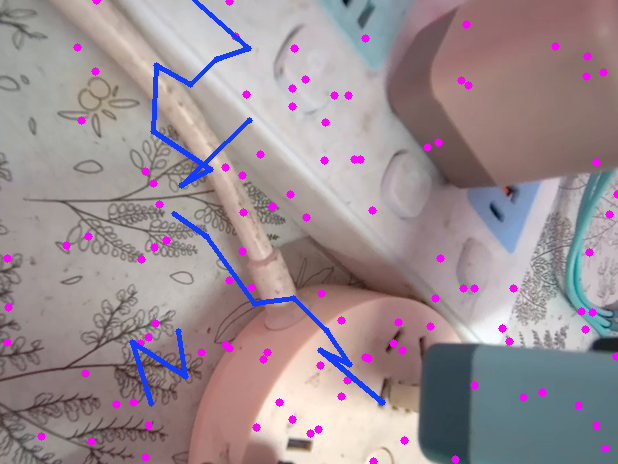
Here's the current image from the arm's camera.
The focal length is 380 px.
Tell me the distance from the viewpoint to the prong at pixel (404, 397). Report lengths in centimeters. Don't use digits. Twelve centimetres
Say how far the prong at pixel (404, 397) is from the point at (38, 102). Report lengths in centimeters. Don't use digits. Twelve centimetres
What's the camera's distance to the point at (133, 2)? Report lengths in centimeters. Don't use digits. Seven centimetres
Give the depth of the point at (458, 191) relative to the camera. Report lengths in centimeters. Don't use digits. Thirteen centimetres
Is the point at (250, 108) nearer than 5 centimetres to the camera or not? No
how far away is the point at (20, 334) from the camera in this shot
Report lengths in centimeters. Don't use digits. Eight centimetres
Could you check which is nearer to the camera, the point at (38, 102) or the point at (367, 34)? The point at (38, 102)
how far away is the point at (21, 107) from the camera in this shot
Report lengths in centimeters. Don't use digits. Eight centimetres
